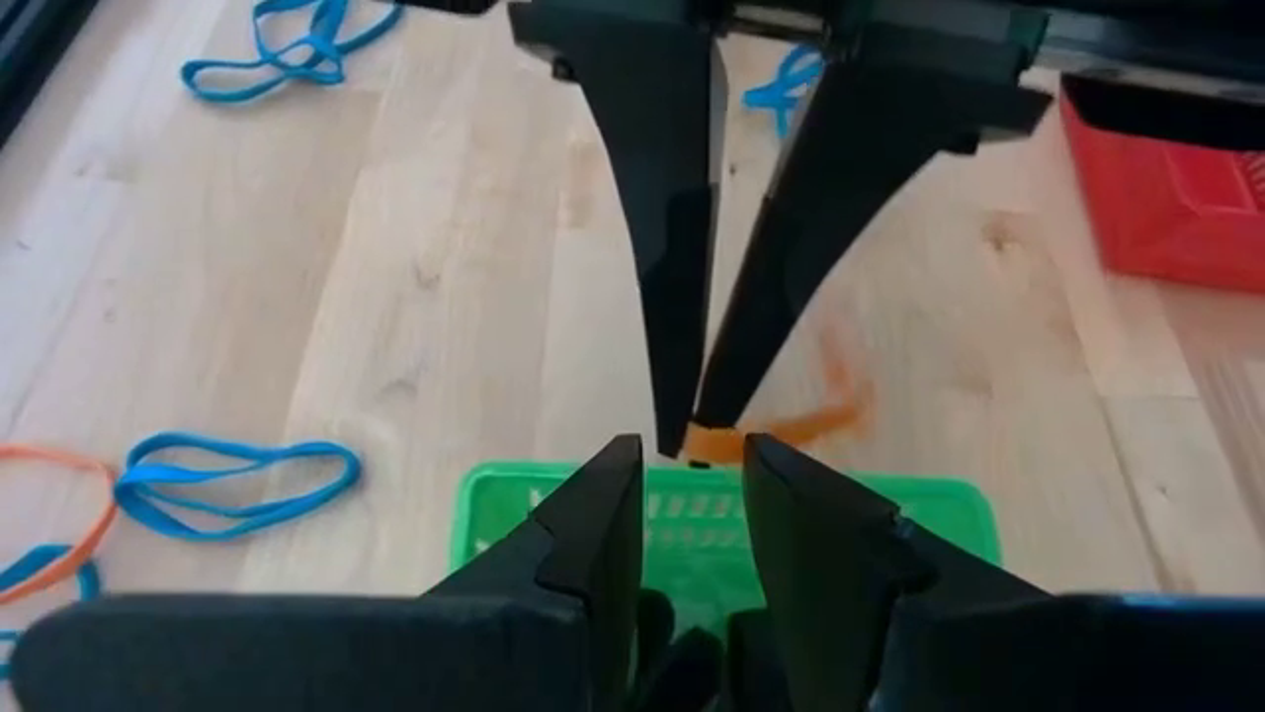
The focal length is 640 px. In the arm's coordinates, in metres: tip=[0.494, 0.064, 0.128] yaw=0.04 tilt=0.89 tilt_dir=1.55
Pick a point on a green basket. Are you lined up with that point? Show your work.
Green basket: pixel (700, 566)
Spot straight below the gripper: (642, 607)
Gap right in the picture ≈ 0.020 m
Gap up in the picture ≈ 0.012 m
Picture right, in the arm's axes = (cos(yaw), sin(yaw)) = (cos(0.04), sin(0.04)) = (0.999, 0.040)
Picture up, in the arm's axes = (-sin(yaw), cos(yaw)) = (-0.040, 0.999)
Move = gap right * picture right + gap up * picture up = 0.020 * (0.999, 0.040) + 0.012 * (-0.040, 0.999) = (0.019, 0.013) m
Target = tip + move = (0.494, 0.064) + (0.019, 0.013) = (0.513, 0.077) m
Length of the move = sqrt(0.019^2 + 0.013^2) = 0.023 m
Lined up (within 0.02 m)? 0.023 >= 0.02, so no
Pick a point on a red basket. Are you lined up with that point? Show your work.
Red basket: pixel (1175, 194)
Spot straight below the gripper: (642, 607)
Gap right in the picture ≈ 0.213 m
Gap up in the picture ≈ 0.150 m
Picture right, in the arm's axes = (cos(yaw), sin(yaw)) = (cos(0.04), sin(0.04)) = (0.999, 0.040)
Picture up, in the arm's axes = (-sin(yaw), cos(yaw)) = (-0.040, 0.999)
Move = gap right * picture right + gap up * picture up = 0.213 * (0.999, 0.040) + 0.150 * (-0.040, 0.999) = (0.207, 0.158) m
Target = tip + move = (0.494, 0.064) + (0.207, 0.158) = (0.701, 0.222) m
Length of the move = sqrt(0.207^2 + 0.158^2) = 0.260 m
Lined up (within 0.02 m)? 0.260 >= 0.02, so no
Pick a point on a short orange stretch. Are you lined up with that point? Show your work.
Short orange stretch: pixel (64, 566)
Spot straight below the gripper: (642, 607)
Gap right in the picture ≈ -0.188 m
Gap up in the picture ≈ 0.008 m
Picture right, in the arm's axes = (cos(yaw), sin(yaw)) = (cos(0.04), sin(0.04)) = (0.999, 0.040)
Picture up, in the arm's axes = (-sin(yaw), cos(yaw)) = (-0.040, 0.999)
Move = gap right * picture right + gap up * picture up = -0.188 * (0.999, 0.040) + 0.008 * (-0.040, 0.999) = (-0.188, 0.000) m
Target = tip + move = (0.494, 0.064) + (-0.188, 0.000) = (0.306, 0.064) m
Length of the move = sqrt((-0.188)^2 + 0.000^2) = 0.188 m
Lined up (within 0.02 m)? 0.188 >= 0.02, so no
